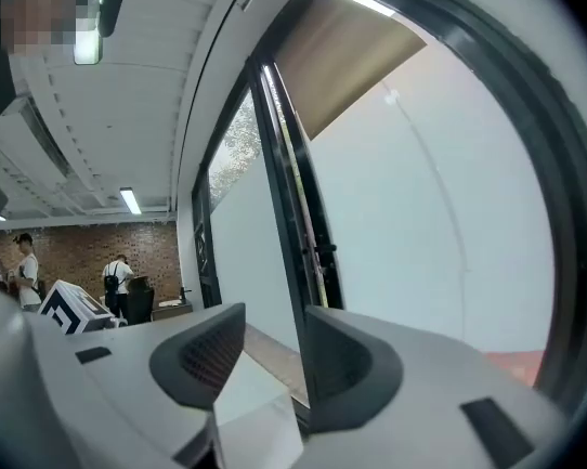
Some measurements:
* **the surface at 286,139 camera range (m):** 0.657
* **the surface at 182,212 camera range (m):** 2.485
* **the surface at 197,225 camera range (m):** 2.303
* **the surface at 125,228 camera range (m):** 2.570
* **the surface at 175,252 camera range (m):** 3.290
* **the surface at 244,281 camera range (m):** 1.159
